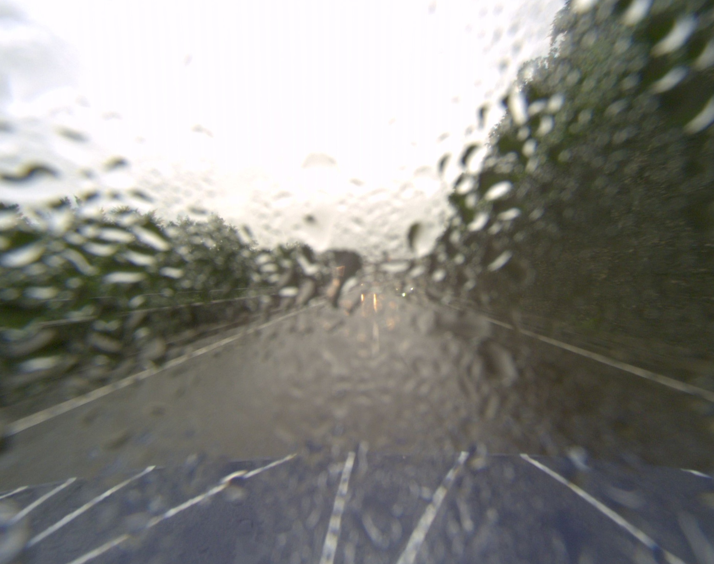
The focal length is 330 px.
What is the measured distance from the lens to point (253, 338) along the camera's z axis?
32.5 ft

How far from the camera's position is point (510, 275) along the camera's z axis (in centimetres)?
1465

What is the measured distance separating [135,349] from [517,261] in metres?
13.9

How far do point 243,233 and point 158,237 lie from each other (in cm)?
882

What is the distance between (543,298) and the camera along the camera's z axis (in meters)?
11.5

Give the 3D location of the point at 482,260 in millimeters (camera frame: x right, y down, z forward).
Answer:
(7344, -1261, 19800)

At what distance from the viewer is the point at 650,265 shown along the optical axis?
732cm

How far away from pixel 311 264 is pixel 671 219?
6103 centimetres

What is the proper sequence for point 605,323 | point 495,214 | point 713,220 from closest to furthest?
point 713,220 < point 605,323 < point 495,214

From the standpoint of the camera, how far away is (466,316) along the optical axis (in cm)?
1398

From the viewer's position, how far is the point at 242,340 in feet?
31.2

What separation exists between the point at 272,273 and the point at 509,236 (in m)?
41.1

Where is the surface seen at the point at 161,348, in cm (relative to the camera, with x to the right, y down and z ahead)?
(-459, 155, 775)

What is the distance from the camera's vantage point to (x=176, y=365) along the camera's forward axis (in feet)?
22.2

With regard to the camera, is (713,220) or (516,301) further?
(516,301)

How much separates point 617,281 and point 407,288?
26.4 metres

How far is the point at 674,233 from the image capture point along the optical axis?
22.7ft

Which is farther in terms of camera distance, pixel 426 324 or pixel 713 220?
pixel 426 324

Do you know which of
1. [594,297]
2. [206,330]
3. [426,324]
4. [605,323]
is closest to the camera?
[605,323]

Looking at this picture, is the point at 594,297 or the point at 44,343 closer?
the point at 44,343

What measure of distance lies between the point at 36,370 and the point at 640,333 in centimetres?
1124

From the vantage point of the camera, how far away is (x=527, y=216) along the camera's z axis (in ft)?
48.5

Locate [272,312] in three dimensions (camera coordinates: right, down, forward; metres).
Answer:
(-4.17, 1.49, 16.44)
